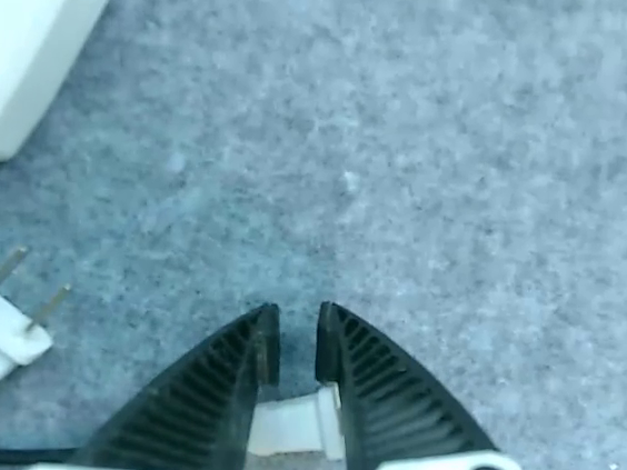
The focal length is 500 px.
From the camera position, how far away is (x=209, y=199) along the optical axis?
0.482ft

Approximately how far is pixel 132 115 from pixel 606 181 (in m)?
0.142

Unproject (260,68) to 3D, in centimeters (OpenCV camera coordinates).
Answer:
(-1.5, -4.9, 14.7)

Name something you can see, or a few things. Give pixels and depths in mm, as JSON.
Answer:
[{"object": "white held plug", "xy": [294, 429], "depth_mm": 125}, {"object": "sockets", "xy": [16, 65], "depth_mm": 128}]

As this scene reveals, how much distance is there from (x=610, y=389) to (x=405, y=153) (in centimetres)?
9.5

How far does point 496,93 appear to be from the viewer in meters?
0.149

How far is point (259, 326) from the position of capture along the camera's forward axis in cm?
11.7

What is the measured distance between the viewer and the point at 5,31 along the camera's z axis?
126 mm

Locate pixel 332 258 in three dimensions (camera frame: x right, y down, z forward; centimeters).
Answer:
(0.6, 0.7, 14.9)

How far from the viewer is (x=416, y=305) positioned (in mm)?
150

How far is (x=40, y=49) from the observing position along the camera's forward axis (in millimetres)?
130

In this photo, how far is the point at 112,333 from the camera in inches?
5.77

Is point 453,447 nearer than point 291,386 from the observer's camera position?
Yes

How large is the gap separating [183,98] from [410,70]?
67 mm

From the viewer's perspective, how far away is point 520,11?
5.84 inches

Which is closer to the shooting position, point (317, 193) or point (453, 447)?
point (453, 447)

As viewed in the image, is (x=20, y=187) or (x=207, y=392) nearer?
(x=207, y=392)

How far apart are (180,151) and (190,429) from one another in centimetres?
8.3
